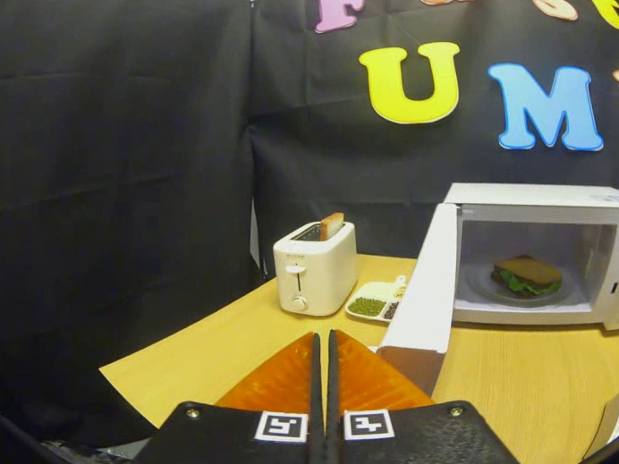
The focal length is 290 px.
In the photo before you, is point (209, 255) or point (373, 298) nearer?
point (373, 298)

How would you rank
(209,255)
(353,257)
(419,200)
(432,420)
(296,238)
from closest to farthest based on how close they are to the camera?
(432,420), (296,238), (353,257), (419,200), (209,255)

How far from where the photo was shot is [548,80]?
507 millimetres

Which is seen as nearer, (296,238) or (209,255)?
(296,238)

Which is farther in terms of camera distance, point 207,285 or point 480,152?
point 207,285

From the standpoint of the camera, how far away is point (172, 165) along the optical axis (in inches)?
30.95

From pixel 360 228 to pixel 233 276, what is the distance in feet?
1.613

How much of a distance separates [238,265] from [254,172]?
402 millimetres

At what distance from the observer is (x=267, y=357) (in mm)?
428

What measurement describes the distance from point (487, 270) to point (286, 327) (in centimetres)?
41.6

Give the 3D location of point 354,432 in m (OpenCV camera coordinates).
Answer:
(0.011, 0.064, 0.062)

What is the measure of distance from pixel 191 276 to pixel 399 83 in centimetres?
95.2

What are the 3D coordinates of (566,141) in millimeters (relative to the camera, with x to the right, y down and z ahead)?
(711, -281, 538)

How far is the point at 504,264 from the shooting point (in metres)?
0.479

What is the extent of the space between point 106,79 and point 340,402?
35.97 inches

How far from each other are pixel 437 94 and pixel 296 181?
571mm

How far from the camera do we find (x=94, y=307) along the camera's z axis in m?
0.620

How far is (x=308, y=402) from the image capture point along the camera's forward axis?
84 mm

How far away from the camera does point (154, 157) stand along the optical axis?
2.415 feet

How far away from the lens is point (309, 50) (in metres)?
0.860

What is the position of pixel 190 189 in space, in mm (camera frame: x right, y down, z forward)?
(-371, -150, 853)

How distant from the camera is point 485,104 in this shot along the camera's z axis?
0.643 m

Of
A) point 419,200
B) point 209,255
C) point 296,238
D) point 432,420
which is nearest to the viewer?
point 432,420
